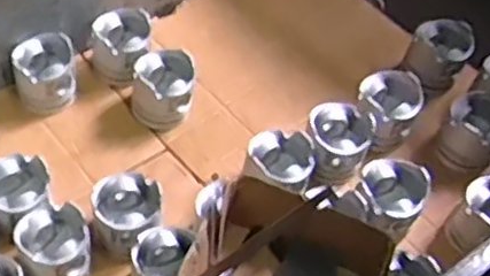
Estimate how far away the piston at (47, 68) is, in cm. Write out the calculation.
Edge pixels: (43, 32), (43, 116)
True size: about 12.7 cm
Size in the image = 116 - 32 = 84 px
Focal length: about 740 px
Distance from the camera = focal length * true size / size in the image = 740 * 12.7 / 84 = 111.9 cm
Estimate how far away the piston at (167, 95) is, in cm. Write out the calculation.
Edge pixels: (163, 48), (163, 132)
True size: about 12.7 cm
Size in the image = 132 - 48 = 84 px
Distance from the camera = focal length * true size / size in the image = 740 * 12.7 / 84 = 111.9 cm
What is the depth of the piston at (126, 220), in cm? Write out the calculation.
Edge pixels: (124, 171), (124, 258)
True size: about 11.7 cm
Size in the image = 258 - 171 = 87 px
Distance from the camera = focal length * true size / size in the image = 740 * 11.7 / 87 = 99.5 cm
